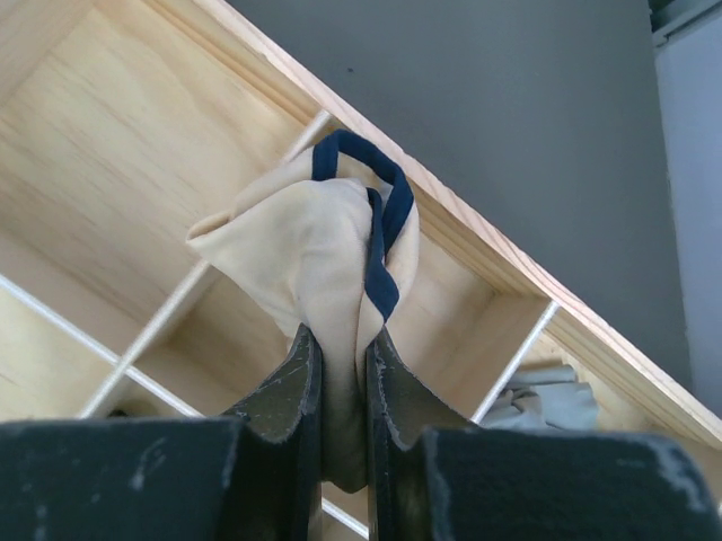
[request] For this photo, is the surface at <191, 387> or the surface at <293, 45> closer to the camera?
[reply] the surface at <191, 387>
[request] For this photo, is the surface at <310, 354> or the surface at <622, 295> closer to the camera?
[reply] the surface at <310, 354>
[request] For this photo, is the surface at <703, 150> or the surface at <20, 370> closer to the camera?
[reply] the surface at <20, 370>
